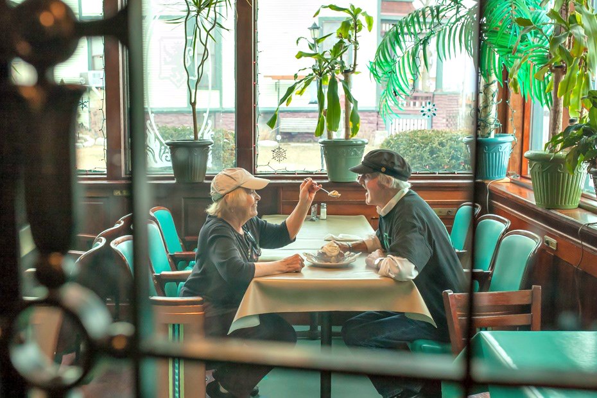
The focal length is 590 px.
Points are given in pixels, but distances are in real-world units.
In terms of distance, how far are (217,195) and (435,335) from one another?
3.41ft

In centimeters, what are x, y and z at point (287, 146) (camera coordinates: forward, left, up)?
(398, 8, 35)

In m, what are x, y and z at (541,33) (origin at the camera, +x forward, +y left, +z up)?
(2.47, -1.02, 0.70)

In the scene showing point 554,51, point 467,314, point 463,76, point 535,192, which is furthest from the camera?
point 463,76

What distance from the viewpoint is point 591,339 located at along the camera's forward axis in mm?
1161

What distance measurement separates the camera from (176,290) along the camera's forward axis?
2.79 metres

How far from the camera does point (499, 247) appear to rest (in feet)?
8.14

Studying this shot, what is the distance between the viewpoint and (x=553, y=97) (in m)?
2.74

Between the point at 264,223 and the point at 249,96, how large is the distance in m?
1.37

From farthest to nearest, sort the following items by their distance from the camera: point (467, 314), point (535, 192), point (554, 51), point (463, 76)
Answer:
point (463, 76)
point (535, 192)
point (554, 51)
point (467, 314)

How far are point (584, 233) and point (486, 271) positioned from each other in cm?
42

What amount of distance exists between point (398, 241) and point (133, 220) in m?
2.01

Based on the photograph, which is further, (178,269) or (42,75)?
(178,269)

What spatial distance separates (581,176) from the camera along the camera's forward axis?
2602mm

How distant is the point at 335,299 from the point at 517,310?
0.68 m

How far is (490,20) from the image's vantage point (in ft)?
9.12

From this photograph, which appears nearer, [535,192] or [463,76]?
[535,192]

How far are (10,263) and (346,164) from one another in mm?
3306

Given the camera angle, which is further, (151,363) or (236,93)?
(236,93)

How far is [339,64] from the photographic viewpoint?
3539 millimetres

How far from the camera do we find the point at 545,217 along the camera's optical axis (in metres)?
2.81

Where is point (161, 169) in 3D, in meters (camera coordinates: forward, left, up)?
(4.11, 0.96, 0.21)

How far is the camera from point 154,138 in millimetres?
4016
